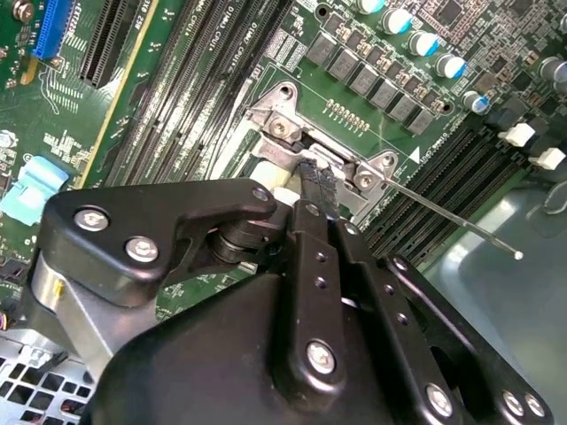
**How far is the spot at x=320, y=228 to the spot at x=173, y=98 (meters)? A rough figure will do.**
The distance is about 0.08 m.

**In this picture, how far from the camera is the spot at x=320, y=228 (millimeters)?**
About 112 mm.

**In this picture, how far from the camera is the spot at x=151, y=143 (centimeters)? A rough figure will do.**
15 cm or so.

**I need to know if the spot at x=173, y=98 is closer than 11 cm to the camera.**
No.

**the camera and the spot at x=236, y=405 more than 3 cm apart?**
Yes.

